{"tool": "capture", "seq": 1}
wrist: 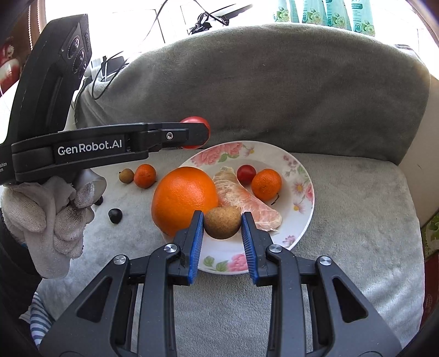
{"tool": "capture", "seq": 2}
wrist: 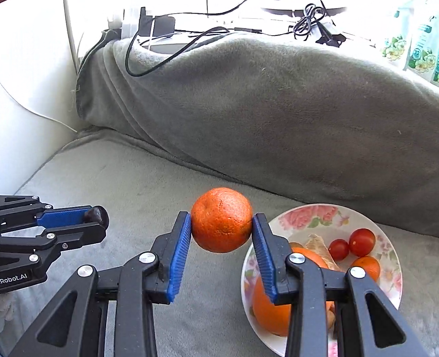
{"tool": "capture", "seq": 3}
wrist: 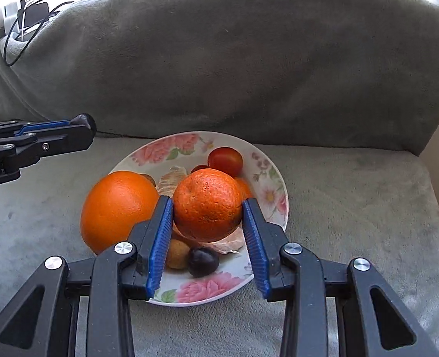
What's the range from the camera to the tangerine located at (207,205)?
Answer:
11.5 centimetres.
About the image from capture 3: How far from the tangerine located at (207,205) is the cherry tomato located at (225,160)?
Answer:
10.3 centimetres.
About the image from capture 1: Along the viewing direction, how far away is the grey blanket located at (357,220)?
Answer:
14.6 centimetres.
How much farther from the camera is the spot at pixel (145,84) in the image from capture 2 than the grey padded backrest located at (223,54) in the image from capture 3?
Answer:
3.8 centimetres.
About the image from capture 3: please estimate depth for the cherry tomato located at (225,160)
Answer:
21.3 centimetres.
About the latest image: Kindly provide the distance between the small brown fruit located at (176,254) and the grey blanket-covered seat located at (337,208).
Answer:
15.4 centimetres.
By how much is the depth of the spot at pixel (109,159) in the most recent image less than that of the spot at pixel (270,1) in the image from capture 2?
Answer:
6.5 centimetres.
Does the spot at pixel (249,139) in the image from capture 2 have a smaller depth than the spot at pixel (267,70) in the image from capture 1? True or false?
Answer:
False.
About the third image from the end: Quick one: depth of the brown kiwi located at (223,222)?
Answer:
11.4 centimetres.
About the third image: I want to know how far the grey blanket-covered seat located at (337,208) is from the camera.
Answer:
21.0 centimetres.
